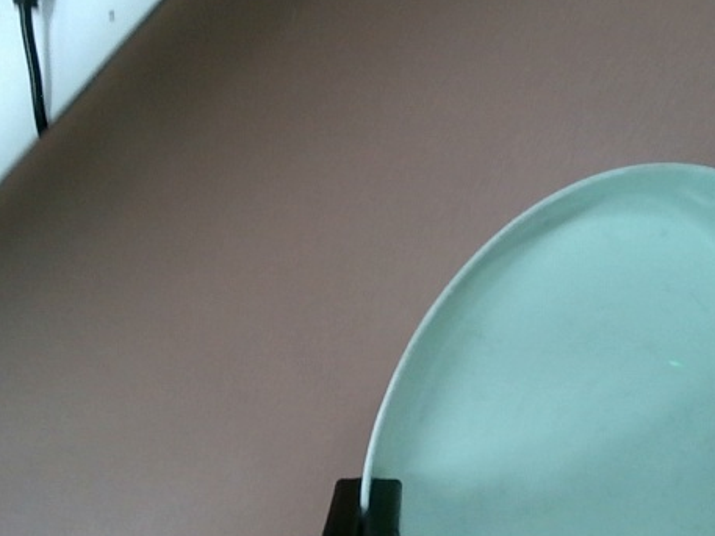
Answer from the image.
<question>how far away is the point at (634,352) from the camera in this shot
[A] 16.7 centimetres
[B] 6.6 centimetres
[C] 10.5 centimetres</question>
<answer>A</answer>
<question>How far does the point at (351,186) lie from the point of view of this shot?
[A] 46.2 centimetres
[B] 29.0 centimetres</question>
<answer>B</answer>
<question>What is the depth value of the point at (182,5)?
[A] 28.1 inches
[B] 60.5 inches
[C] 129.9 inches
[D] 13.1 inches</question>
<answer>D</answer>
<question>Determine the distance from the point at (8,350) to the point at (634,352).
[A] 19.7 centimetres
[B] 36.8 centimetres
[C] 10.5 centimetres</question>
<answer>B</answer>
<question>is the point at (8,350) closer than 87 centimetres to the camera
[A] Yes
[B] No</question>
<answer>A</answer>
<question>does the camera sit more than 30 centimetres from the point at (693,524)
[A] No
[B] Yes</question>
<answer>A</answer>
